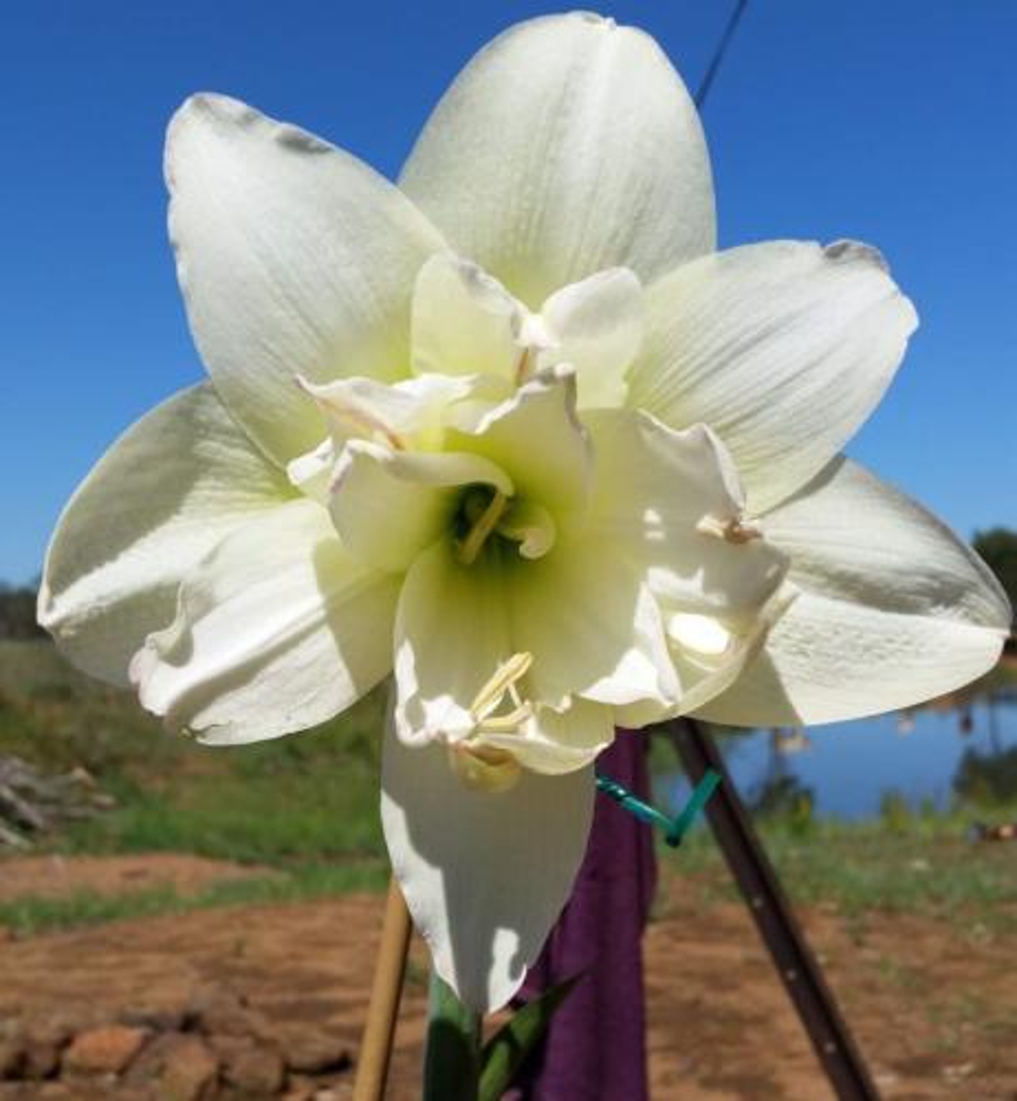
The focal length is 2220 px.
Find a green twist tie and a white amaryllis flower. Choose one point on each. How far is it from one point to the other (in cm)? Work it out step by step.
Green twist tie: at (659, 815), depth: about 46.1 cm
White amaryllis flower: at (507, 474), depth: about 42.4 cm
Difference in the image plane: about 7.6 cm
Depth difference = 46.1 - 42.4 = 3.7 cm
Distance = sqrt(difference in the image plane^2 + depth difference^2) = sqrt(7.6^2 + 3.7^2) = 8.5 cm
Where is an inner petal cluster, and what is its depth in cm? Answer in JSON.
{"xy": [538, 529], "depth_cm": 43.1}
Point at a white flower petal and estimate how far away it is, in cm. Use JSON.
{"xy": [289, 263], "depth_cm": 40.8}
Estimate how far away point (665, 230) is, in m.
0.409
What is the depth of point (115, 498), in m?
0.402
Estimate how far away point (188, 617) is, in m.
0.395
